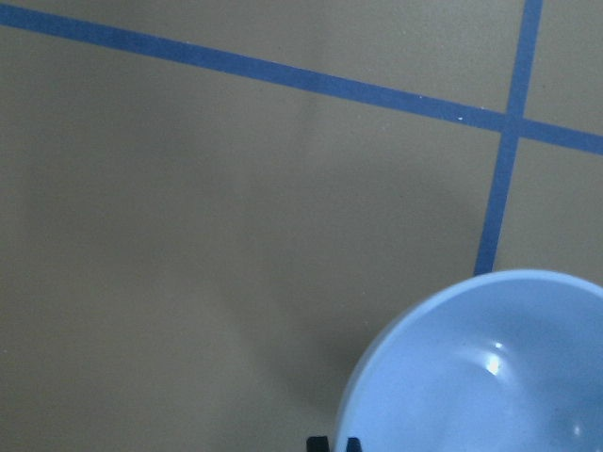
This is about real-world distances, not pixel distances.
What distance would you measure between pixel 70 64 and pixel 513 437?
27.4cm

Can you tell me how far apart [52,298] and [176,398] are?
0.079m

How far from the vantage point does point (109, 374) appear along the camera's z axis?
0.217 metres

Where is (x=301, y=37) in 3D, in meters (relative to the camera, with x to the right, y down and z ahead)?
(0.000, -0.094, 0.217)

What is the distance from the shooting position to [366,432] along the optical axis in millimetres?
194

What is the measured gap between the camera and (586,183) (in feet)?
0.768

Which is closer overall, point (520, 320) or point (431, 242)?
point (520, 320)

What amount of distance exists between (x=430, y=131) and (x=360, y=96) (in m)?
0.040

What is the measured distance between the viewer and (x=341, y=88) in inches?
8.65

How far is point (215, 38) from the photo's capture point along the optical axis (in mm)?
213

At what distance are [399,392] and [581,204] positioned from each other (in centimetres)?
14.2

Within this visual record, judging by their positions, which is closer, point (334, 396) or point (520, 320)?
point (520, 320)

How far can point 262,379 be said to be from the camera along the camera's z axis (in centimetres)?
22.4

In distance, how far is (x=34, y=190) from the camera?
0.209 metres

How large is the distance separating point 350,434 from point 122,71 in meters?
0.196

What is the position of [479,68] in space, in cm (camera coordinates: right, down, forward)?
(9.2, -8.2, 22.5)

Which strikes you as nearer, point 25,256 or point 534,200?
point 25,256

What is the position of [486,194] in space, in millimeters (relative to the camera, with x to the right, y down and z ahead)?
(97, -18, 229)

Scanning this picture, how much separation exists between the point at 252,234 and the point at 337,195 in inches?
1.88

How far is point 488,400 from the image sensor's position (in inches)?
8.12

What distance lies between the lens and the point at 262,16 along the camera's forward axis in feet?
0.703
